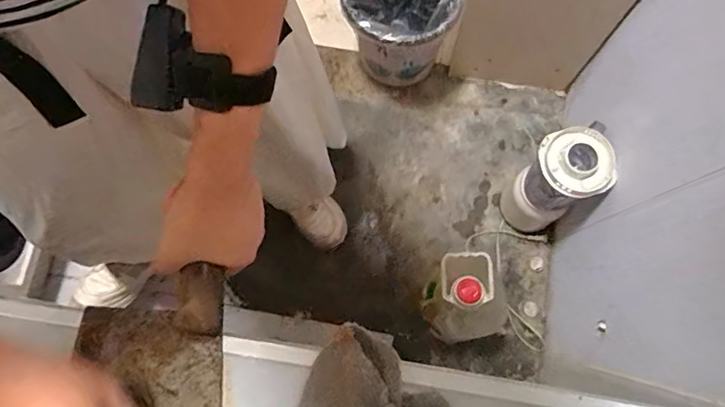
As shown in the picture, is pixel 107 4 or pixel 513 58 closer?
pixel 107 4

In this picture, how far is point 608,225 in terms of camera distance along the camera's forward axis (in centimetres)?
96.3

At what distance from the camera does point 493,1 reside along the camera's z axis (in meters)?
1.150

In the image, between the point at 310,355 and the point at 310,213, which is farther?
the point at 310,213

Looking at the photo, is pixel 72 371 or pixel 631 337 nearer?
pixel 72 371

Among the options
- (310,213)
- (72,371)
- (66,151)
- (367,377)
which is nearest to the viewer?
(72,371)

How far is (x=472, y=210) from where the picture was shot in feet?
3.870

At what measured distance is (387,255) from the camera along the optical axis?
1.178m

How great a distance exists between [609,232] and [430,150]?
465 millimetres

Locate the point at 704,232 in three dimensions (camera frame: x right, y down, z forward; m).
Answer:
(0.533, 0.045, 0.768)

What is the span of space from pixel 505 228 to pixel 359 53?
54.8cm

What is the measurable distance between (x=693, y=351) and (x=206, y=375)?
2.734 feet

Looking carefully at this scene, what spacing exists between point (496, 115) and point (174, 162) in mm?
800

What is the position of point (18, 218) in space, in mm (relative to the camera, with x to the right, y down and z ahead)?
(-400, 17, 604)

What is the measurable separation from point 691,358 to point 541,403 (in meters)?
0.658

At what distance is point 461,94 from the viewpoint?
1.249 meters

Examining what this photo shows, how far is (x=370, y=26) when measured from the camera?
0.984 m

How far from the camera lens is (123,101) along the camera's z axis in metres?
0.539

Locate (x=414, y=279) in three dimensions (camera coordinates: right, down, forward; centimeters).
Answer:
(11.8, 17.2, 114.6)

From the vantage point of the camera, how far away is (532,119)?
1.233m

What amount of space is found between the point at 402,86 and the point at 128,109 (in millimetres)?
772

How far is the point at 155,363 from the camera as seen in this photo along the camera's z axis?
1.261 ft

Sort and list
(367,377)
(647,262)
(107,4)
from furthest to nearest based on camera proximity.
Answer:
(647,262) > (107,4) > (367,377)
